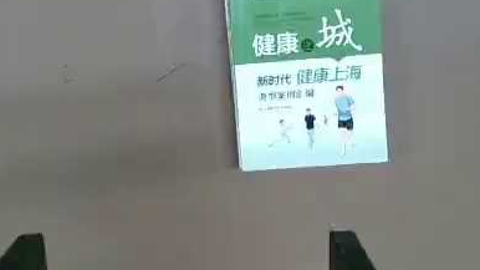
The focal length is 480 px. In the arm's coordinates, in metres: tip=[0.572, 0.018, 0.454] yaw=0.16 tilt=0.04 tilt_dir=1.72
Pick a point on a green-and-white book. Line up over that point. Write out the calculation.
Green-and-white book: at (309, 64)
Spot straight below the gripper: (212, 82)
Error right in the picture ≈ 0.112 m
Error up in the picture ≈ 0.025 m
Picture right, in the arm's axes = (cos(yaw), sin(yaw)) = (cos(0.16), sin(0.16)) = (0.987, 0.159)
Picture up, in the arm's axes = (-sin(yaw), cos(yaw)) = (-0.159, 0.987)
Move = error right · picture right + error up · picture up = 0.112 · (0.987, 0.159) + 0.025 · (-0.159, 0.987) = (0.107, 0.042) m
New position = tip + move = (0.572, 0.018) + (0.107, 0.042) = (0.679, 0.060) m
Distance to move = √(0.107² + 0.042²) = 0.115 m
Lined up before moving (within 0.02 m)? 0.115 ≥ 0.02, so no
